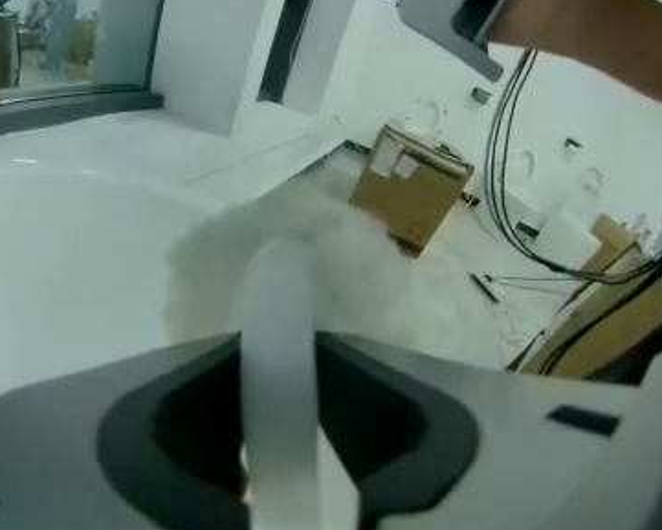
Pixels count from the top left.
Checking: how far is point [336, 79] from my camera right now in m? 1.37
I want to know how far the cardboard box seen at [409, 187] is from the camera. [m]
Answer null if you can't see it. 1.33
